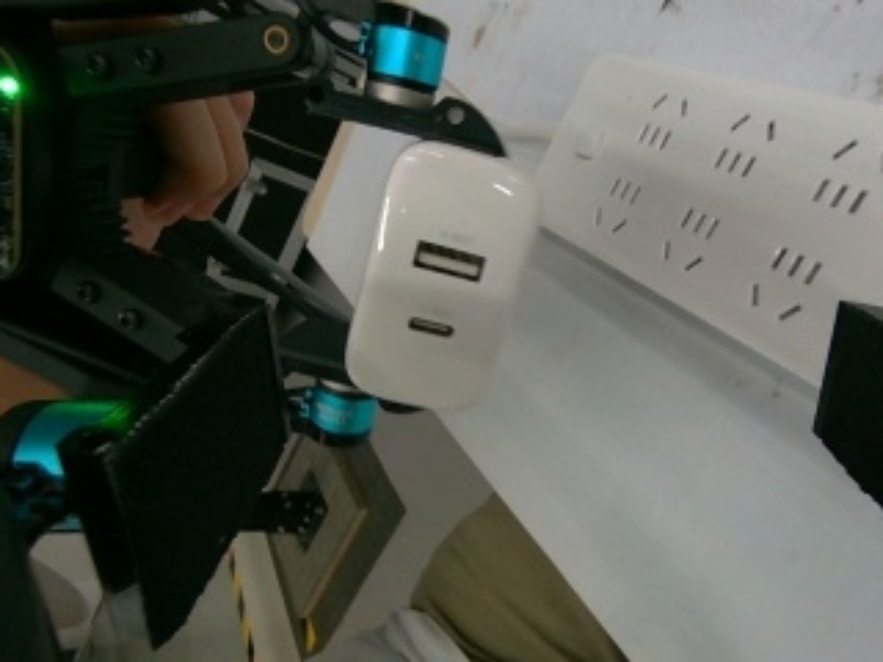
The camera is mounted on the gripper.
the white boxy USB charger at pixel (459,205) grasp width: 3 cm
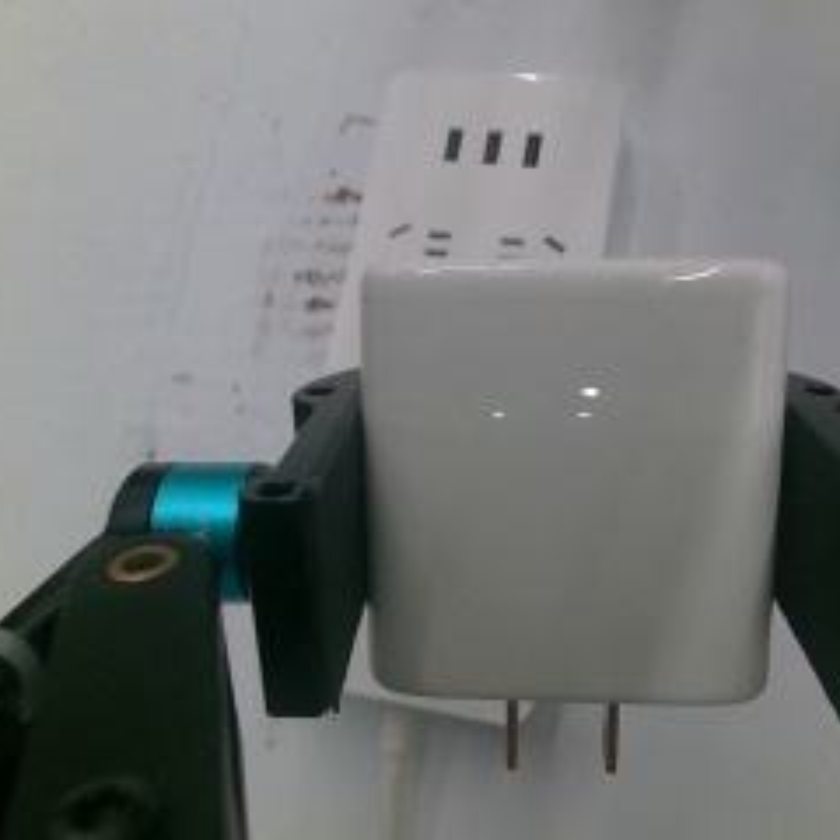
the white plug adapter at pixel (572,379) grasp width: 5 cm
